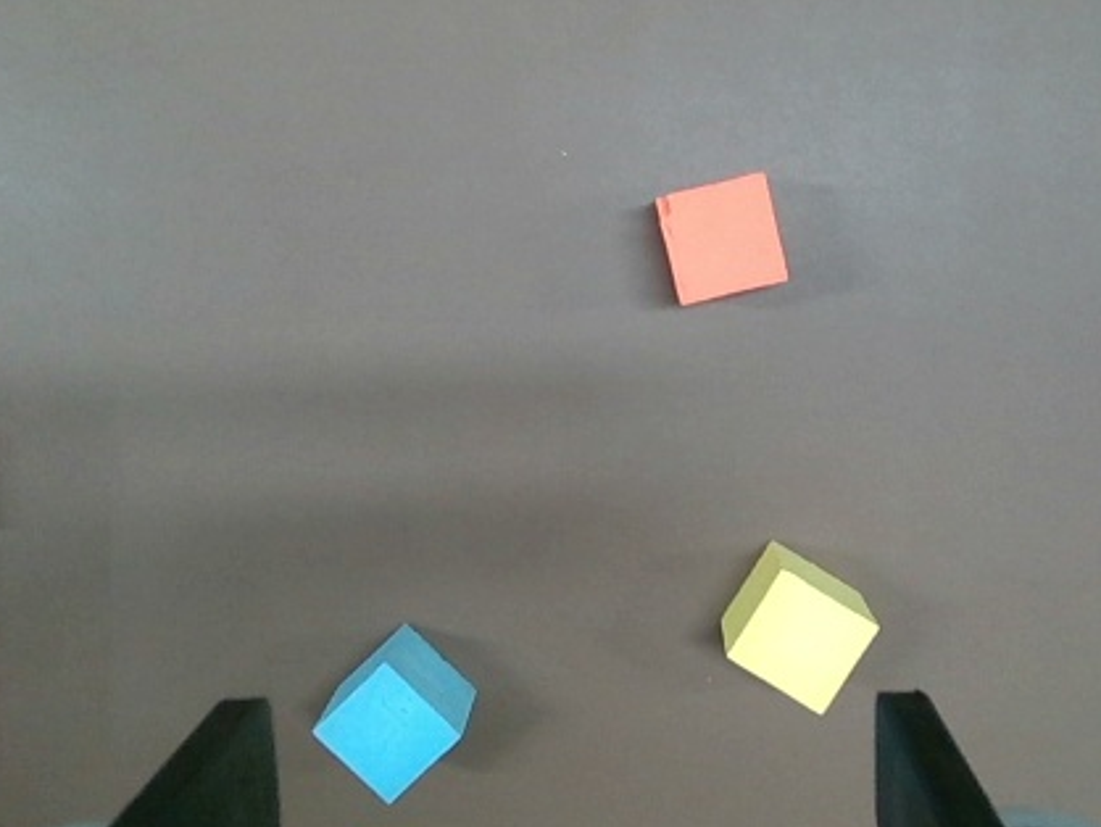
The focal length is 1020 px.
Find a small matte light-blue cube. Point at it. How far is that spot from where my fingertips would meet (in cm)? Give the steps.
Where the fingertips would meet: pixel (579, 707), depth ≈ 16.4 cm
Small matte light-blue cube: pixel (396, 715), depth ≈ 56.4 cm
Forward = object depth - fingertip depth = 56.4 - 16.4 = 40.0 cm
Right of the fingertips ≈ -12.8 cm
Down from the fingertips ≈ 15.1 cm
Distance = sqrt(forward^2 + right^2 + down^2) = sqrt(40.0^2 + (-12.8)^2 + 15.1^2) = 44.6 cm
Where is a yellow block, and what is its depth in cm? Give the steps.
Position in the image: (794, 622)
Edges: (738, 591), (855, 663)
Size in the image = sqrt((855 - 738)^2 + (663 - 591)^2) = 137 px
True size ≈ 7.6 cm
Distance from the camera = focal length * true size / size in the image = 1020 * 7.6 / 137 = 56.6 cm
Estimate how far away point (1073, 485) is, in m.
0.61
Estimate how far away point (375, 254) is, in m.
0.60
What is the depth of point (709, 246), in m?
0.54
